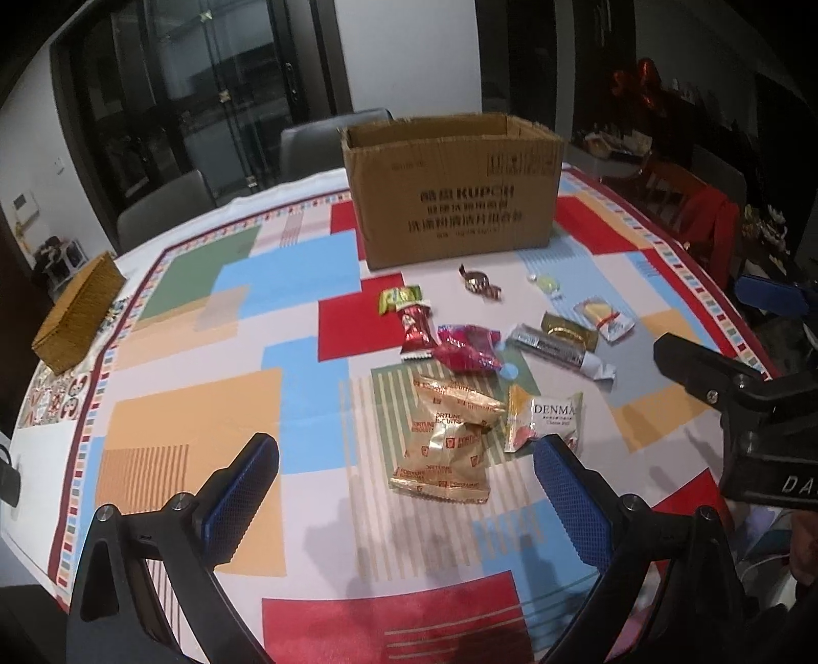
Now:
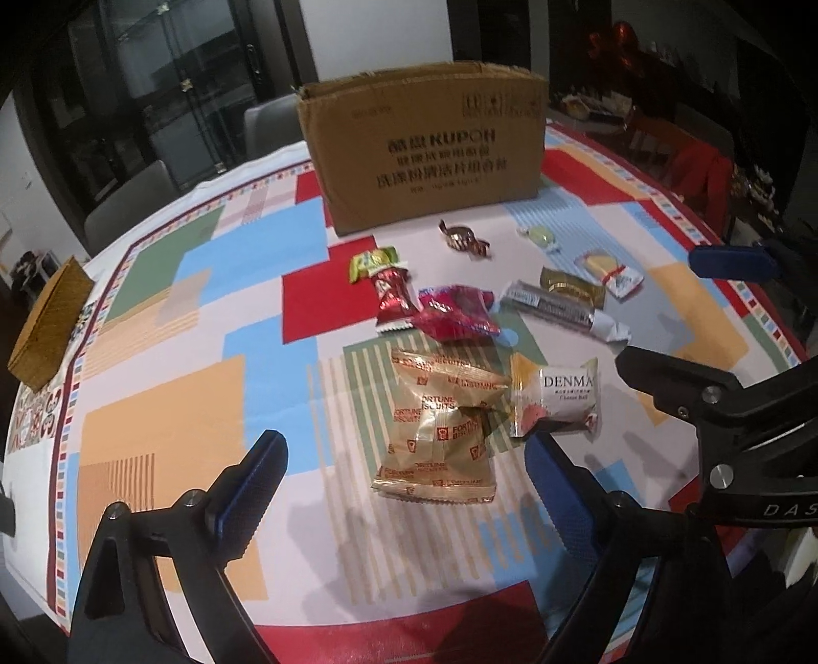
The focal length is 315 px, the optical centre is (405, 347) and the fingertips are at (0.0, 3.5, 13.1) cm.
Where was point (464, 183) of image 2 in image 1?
[484, 231]
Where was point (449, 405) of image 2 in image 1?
[457, 421]
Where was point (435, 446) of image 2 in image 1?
[443, 453]
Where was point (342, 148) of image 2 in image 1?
[381, 195]
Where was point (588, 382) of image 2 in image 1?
[570, 411]
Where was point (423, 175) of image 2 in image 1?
[449, 223]
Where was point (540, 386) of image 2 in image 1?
[531, 412]
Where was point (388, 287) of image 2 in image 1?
[412, 322]
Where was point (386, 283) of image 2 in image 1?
[411, 318]
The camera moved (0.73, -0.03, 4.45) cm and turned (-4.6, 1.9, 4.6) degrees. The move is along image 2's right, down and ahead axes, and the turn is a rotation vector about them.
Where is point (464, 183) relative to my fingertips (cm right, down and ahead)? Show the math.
In image 1: (484, 231)
Lens distortion: too large to triangulate
Estimated depth ≈ 28.2 cm
Right of the camera ≈ 5.9 cm
Down from the camera ≈ -16.5 cm
Offset = (right, down, depth) - fingertips = (5.9, -16.5, 28.2) - (0.0, 3.5, 13.1) = (5.9, -20.0, 15.1) cm
Between the fingers? no
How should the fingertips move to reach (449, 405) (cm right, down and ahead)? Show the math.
In image 1: (457, 421)
Lens distortion: small
Without the rotation = (457, 421) rotated by (4.6, -1.9, -4.6) degrees = (450, 391)
Parallax in y = 391 - 405 = -14 px
Pixels from centre = 391 - 347 = 44 px
Depth = (focal length × move down - pixels from centre × move ahead) / parallax = (315 × (-0.03) - 44 × 4.45) / (-14) = (-9.45 - 195.8) / (-14) = -205.25 / (-14) = 14.7 cm
Right of the camera = (x - centre x) × depth / focal length = (449 - 405) × 14.7 / 315 = 2.1 cm
Down from the camera = (y - centre y) × depth / focal length = (405 - 347) × 14.7 / 315 = 2.7 cm
Offset = (right, down, depth) - fingertips = (2.1, 2.7, 14.7) - (0.0, 3.5, 13.1) = (2.1, -0.8, 1.6) cm
Between the fingers? no
